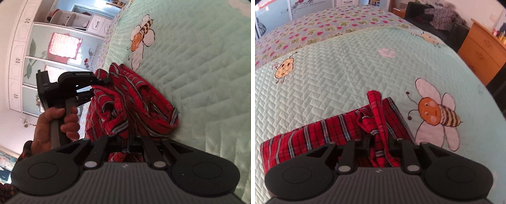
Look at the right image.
Question: How far is the heart-patterned blanket at (321, 29) from me, looking through this camera?
Answer: Estimated at 385 mm.

Question: Which is nearer in depth, the pale green quilted bedspread at (349, 66) or point (281, 119)?
Answer: Closer: point (281, 119)

Question: Where along the depth axis is point (313, 71), counting from the camera?
Answer: It's 245 mm away.

Question: Farther one, point (366, 48) or point (365, 77)?
Answer: Point (366, 48) is the farther one.

Question: How far from the camera would you say point (346, 69) is?
Answer: 256 mm, roughly.

Question: please estimate depth for point (407, 10)
Answer: 862 mm or so.

Question: camera to point (312, 182) distance pls
Answer: Close to 44 mm.

Question: how far point (313, 71) from the heart-patterned blanket at (321, 29)
Answer: Looks like 305 mm.

